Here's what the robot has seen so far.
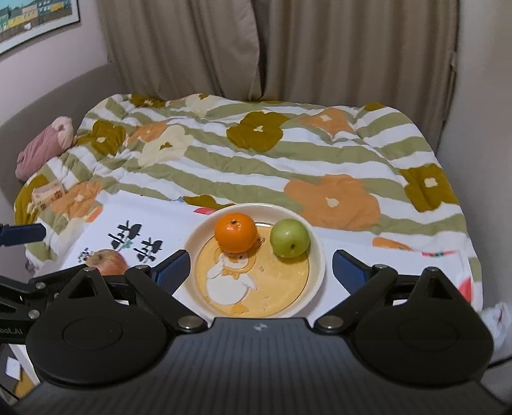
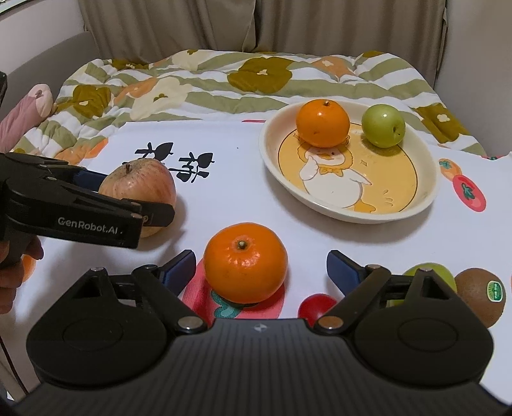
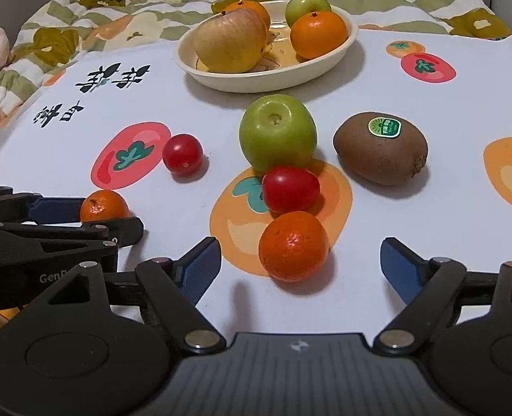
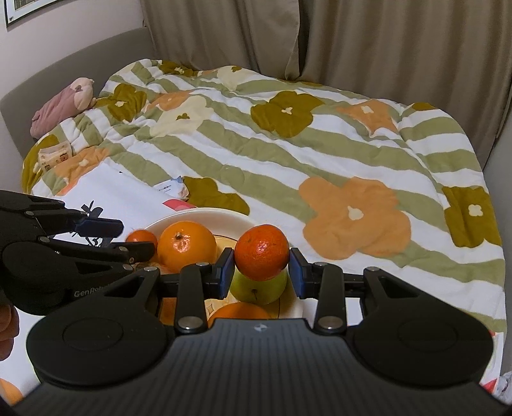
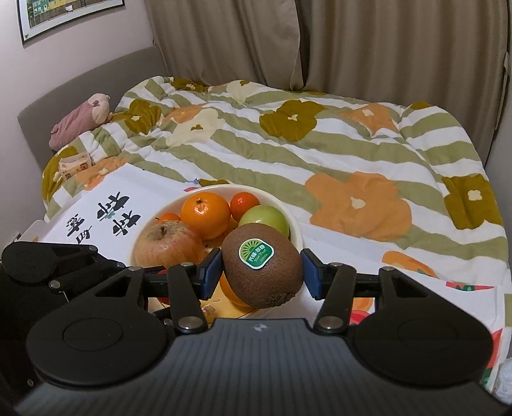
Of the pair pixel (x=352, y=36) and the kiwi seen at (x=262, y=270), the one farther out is pixel (x=352, y=36).
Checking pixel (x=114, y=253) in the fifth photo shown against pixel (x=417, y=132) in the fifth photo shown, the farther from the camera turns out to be pixel (x=417, y=132) in the fifth photo shown.
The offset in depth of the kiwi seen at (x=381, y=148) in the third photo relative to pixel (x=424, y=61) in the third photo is -10.4 centimetres.
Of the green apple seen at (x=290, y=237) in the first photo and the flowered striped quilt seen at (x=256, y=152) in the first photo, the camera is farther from the flowered striped quilt.
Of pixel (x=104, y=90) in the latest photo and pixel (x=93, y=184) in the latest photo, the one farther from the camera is pixel (x=104, y=90) in the latest photo.
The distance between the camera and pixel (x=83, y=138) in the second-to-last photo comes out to 79.8 centimetres.
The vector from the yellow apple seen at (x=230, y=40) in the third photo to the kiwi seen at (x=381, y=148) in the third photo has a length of 17.3 centimetres.
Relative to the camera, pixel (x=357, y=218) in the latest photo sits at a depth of 50.7 centimetres.
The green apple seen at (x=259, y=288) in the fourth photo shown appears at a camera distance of 18.6 centimetres.
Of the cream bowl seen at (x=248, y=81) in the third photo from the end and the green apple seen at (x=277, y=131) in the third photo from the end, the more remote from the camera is the cream bowl.
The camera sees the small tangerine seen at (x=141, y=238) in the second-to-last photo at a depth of 19.0 centimetres.
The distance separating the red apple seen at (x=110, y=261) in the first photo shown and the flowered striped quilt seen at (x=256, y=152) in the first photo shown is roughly 68.5 centimetres.
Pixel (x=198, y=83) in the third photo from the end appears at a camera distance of 33.1 centimetres.
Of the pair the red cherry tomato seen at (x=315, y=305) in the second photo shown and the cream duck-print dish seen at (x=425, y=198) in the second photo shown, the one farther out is the cream duck-print dish.
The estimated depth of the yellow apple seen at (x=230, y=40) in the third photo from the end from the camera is 26.9 centimetres.
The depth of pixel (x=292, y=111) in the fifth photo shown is 89.3 centimetres.
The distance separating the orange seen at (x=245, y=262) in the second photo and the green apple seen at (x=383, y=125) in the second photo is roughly 21.1 centimetres.
